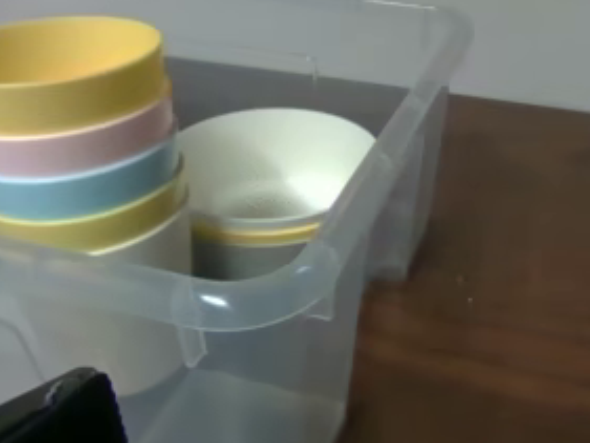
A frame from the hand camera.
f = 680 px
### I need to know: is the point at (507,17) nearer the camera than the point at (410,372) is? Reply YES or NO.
NO.

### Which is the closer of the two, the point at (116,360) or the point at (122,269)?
point at (122,269)

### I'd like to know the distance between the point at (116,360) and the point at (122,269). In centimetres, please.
4.5

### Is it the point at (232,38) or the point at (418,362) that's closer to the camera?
point at (418,362)

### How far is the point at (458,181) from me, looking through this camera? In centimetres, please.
47.5

